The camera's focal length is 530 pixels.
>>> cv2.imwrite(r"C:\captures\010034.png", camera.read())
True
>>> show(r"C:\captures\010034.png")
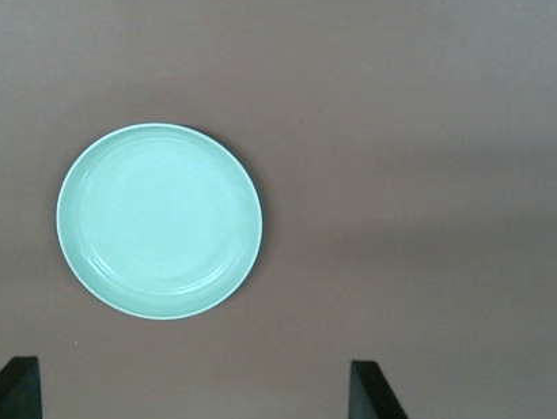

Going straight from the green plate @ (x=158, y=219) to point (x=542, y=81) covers 39.2 centimetres.
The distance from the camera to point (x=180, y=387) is 58.1 centimetres.
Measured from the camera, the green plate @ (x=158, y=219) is 52.1 centimetres away.
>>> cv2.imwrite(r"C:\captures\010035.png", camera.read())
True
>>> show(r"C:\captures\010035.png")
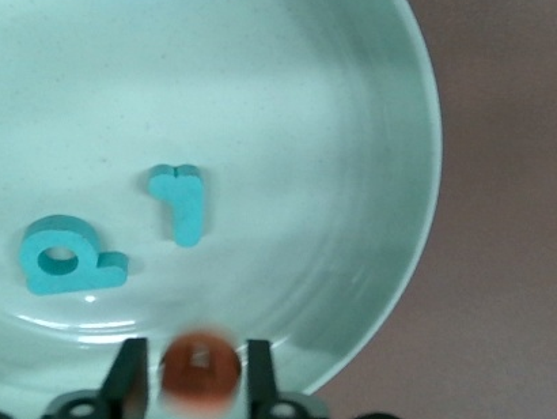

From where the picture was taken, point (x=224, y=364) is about 14.5 centimetres away.
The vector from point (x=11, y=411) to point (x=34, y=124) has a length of 10.5 centimetres.
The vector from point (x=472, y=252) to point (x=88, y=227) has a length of 13.8 centimetres.
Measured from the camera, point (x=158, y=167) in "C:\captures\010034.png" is 50.6 centimetres away.
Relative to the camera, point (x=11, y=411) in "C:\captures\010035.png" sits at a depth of 18.1 centimetres.
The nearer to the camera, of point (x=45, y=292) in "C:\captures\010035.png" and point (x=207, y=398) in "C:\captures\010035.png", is point (x=207, y=398) in "C:\captures\010035.png".
